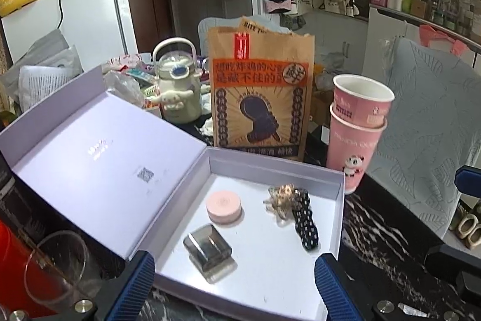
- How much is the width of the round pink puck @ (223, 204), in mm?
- 47 millimetres
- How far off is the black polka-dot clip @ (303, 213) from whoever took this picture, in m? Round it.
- 0.33 metres
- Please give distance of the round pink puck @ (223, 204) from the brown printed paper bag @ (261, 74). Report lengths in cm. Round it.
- 19 centimetres
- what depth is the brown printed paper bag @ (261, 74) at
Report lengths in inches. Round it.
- 13 inches
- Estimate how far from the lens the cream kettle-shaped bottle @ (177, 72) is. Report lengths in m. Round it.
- 0.47 metres
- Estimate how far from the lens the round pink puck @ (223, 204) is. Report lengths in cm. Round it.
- 36 centimetres
